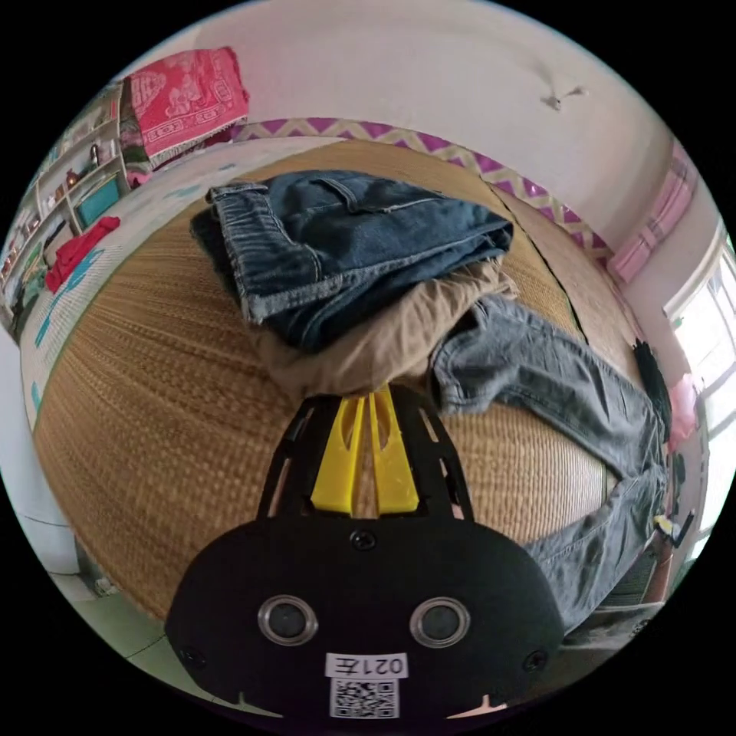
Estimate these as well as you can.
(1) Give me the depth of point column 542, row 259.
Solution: 53.9 cm
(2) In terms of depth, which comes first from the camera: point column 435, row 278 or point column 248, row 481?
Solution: point column 248, row 481
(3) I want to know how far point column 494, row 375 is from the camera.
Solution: 23.3 cm
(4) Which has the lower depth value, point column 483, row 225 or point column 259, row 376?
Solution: point column 259, row 376
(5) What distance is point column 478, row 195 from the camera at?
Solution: 75.1 cm
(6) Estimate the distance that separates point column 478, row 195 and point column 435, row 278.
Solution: 102.0 cm
